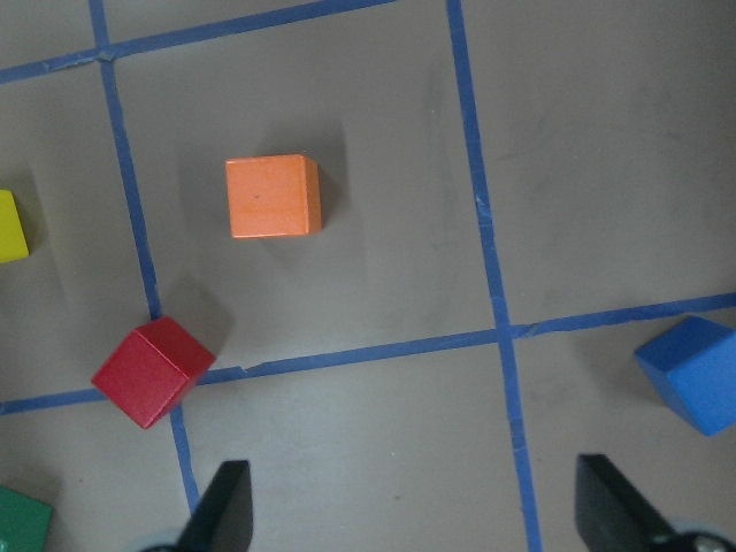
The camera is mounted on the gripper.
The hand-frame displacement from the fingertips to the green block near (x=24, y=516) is 10.6 inches left, 5.8 inches down and 8.6 inches forward.
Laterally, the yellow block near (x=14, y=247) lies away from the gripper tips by 10.4 inches left.
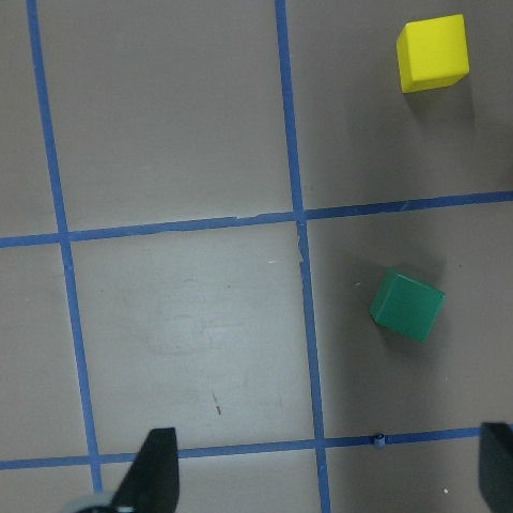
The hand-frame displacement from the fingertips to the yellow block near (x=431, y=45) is 4.3 inches right, 8.2 inches up and 11.4 inches forward.
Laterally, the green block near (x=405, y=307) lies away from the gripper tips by 3.7 inches right.
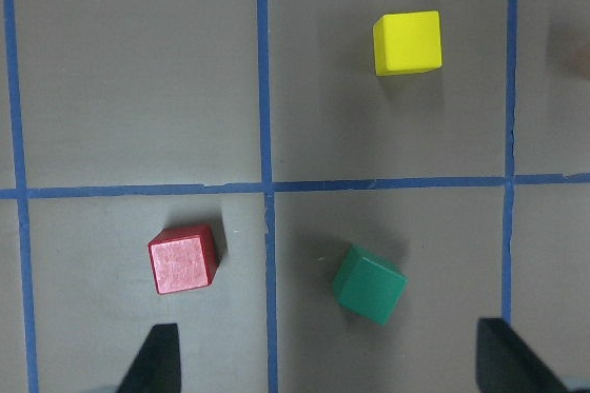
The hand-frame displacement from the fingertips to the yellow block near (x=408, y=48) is 3.6 inches right, 4.7 inches up and 11.1 inches forward.
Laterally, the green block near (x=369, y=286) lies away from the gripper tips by 2.4 inches right.
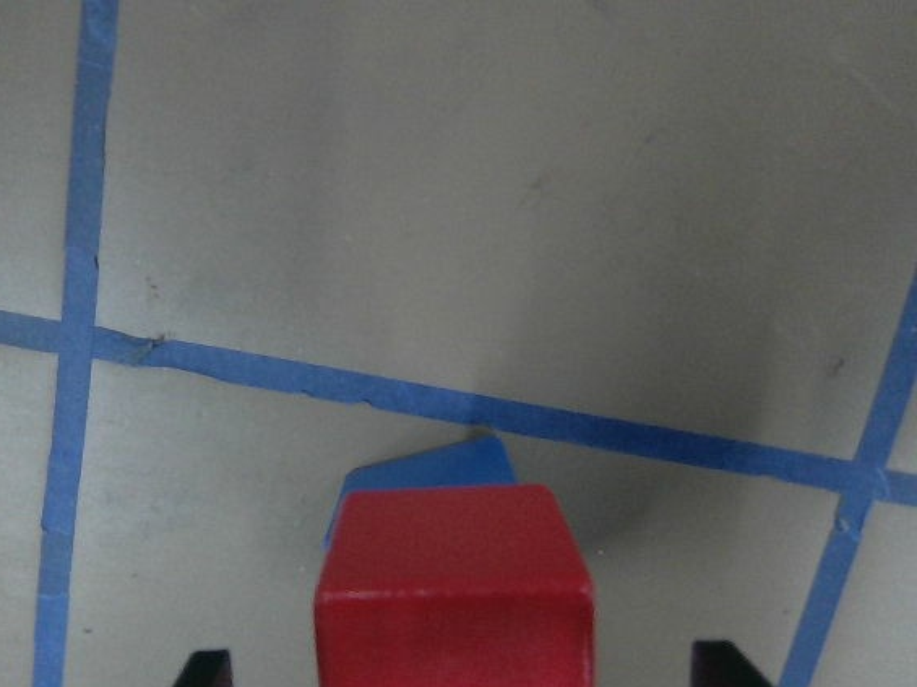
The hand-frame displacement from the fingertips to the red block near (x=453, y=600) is 0.1 inches left, 1.0 inches up and 1.2 inches back.
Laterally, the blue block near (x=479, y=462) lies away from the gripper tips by 0.4 inches right.
